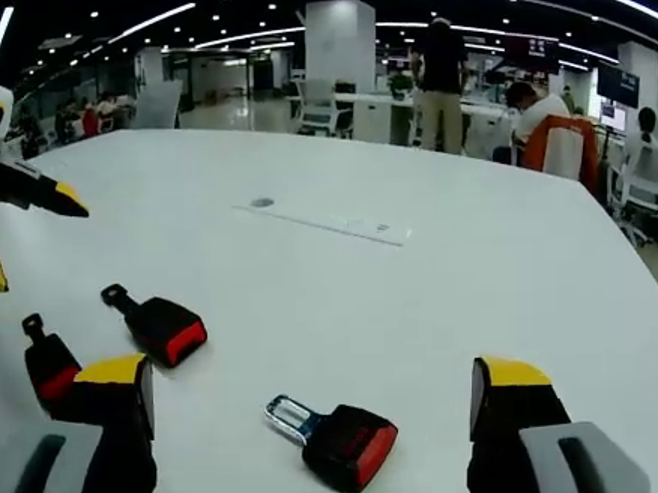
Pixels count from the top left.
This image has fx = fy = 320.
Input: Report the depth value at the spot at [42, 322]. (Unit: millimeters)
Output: 247 mm
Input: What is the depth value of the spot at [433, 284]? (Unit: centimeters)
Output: 36.5 cm
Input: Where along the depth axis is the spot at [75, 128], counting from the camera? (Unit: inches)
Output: 134.1 in
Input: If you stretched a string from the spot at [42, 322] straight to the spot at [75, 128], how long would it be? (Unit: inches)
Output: 197.2 in
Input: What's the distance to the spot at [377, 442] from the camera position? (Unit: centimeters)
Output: 16.8 cm
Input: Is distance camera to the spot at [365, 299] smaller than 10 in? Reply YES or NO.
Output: NO
